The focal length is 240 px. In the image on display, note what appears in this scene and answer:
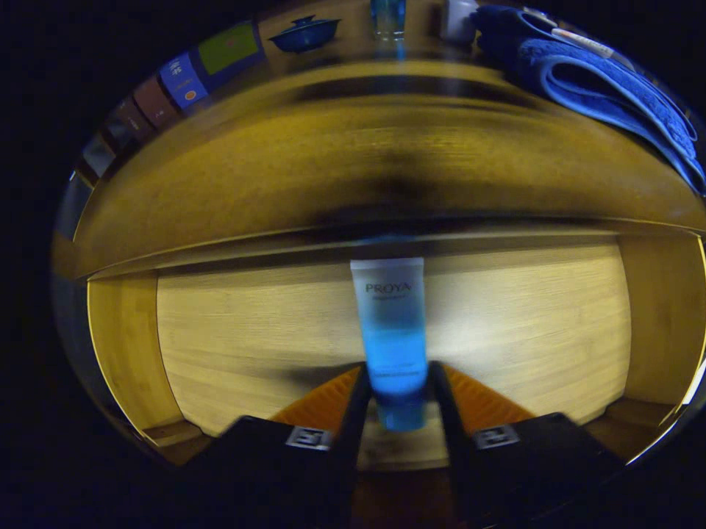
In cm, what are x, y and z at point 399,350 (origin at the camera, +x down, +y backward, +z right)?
(5.1, -11.6, 2.3)

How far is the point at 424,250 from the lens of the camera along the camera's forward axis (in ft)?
0.495

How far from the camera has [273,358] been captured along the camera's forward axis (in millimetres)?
159

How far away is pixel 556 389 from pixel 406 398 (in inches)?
4.84

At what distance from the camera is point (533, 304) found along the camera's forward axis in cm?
12.9

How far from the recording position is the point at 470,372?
0.130 meters

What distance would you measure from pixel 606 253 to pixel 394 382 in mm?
215

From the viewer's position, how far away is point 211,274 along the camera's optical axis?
187 millimetres

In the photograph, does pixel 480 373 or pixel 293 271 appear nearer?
pixel 480 373

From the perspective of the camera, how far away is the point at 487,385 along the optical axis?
4.89 inches

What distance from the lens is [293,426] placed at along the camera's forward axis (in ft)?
0.230

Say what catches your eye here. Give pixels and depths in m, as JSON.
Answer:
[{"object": "blue-and-white plastic squeeze tube", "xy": [390, 323], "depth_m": 0.116}, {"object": "open wooden drawer", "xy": [259, 330], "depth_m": 0.166}]

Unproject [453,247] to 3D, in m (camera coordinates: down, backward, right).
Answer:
(-0.013, -0.148, 0.065)

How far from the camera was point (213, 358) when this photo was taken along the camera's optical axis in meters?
0.171

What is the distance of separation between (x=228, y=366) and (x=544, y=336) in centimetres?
24.8

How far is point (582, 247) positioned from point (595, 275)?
3.1 cm

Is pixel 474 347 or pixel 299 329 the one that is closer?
pixel 474 347
